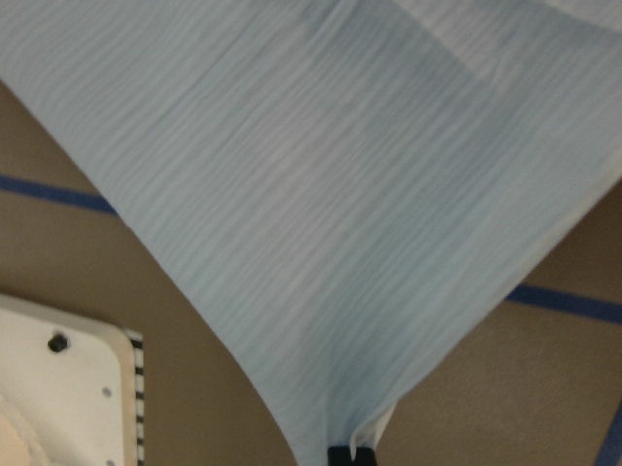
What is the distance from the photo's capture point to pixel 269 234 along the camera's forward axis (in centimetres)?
21.7

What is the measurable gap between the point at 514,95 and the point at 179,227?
0.17 metres

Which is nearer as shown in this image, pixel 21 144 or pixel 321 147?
pixel 321 147

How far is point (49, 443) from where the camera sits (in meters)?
0.32

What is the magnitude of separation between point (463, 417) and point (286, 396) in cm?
9.9

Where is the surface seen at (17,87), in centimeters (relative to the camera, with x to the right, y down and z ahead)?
(-15.8, -7.7, 24.0)

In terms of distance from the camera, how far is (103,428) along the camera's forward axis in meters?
0.30

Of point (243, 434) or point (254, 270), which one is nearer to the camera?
point (254, 270)

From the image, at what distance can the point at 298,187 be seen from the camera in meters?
0.21

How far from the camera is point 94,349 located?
0.922ft

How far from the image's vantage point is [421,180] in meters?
0.20

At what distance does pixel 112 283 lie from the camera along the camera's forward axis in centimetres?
26.6

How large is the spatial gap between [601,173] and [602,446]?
0.14 metres

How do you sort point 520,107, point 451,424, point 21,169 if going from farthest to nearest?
point 21,169, point 451,424, point 520,107

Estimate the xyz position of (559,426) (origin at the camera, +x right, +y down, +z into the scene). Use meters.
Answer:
(0.123, 0.098, 0.224)

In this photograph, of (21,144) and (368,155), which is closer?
(368,155)

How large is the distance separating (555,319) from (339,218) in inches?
4.37

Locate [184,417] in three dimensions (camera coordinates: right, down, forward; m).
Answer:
(-0.081, 0.118, 0.283)

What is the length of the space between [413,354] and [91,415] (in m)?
0.23

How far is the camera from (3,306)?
29.0 cm

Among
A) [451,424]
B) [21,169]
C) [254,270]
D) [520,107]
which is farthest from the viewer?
[21,169]

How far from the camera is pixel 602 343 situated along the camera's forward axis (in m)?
0.21

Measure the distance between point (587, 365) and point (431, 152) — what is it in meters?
0.12
